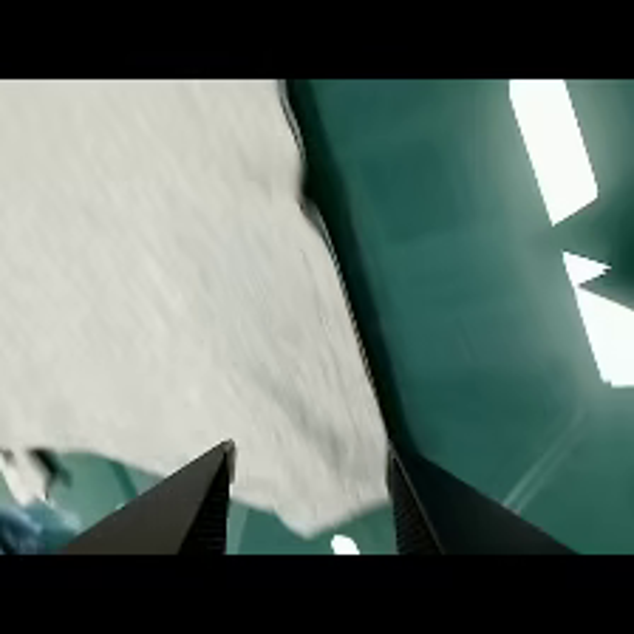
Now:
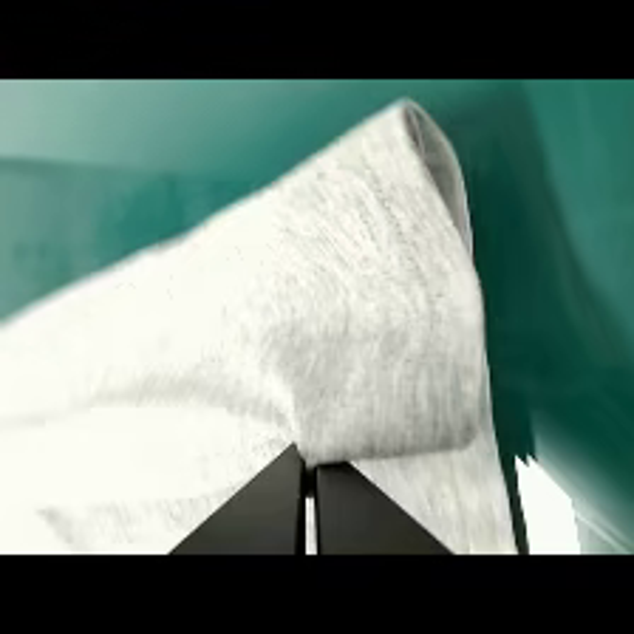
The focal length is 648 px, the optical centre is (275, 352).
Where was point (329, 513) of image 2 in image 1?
on the gripper
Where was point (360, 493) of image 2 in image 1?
on the gripper
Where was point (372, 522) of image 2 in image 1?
on the gripper
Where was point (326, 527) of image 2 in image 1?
on the gripper
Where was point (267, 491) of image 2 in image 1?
on the gripper
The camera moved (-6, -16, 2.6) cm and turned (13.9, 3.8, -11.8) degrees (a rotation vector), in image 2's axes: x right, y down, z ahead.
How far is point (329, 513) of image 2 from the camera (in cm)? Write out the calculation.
In image 1: it moves with the camera, so can't triangulate
Depth by eye ≈ 14.6 cm
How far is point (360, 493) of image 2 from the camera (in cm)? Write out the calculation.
In image 1: it moves with the camera, so can't triangulate
Depth by eye ≈ 15.4 cm
